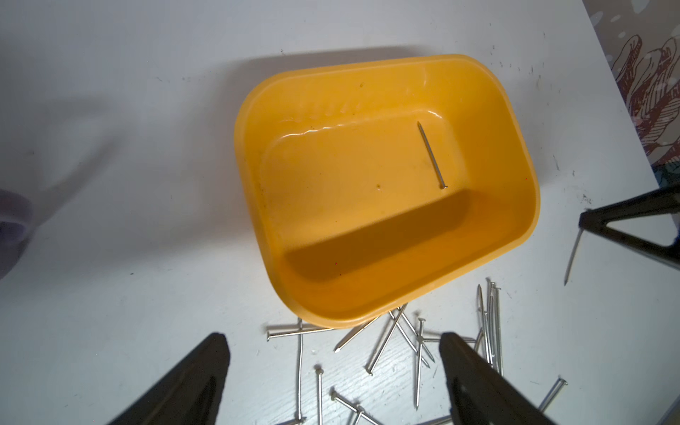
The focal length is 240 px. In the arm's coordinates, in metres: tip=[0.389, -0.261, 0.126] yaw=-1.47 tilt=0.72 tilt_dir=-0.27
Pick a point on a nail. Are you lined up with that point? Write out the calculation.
Nail: pixel (372, 365)
Spot straight below the gripper: (311, 315)
Gap right in the picture ~ 0.067 m
Gap up in the picture ~ -0.055 m
Picture right, in the arm's axes = (cos(yaw), sin(yaw)) = (cos(-1.47), sin(-1.47)) = (0.101, -0.995)
Picture up, in the arm's axes = (-sin(yaw), cos(yaw)) = (0.995, 0.101)
Move = gap right * picture right + gap up * picture up = 0.067 * (0.101, -0.995) + (-0.055) * (0.995, 0.101) = (-0.048, -0.072) m
New position = tip + move = (0.389, -0.261) + (-0.048, -0.072) = (0.341, -0.333) m
Distance to move = sqrt((-0.048)**2 + (-0.072)**2) = 0.087 m
Lined up (within 0.02 m)? 0.087 >= 0.02, so no
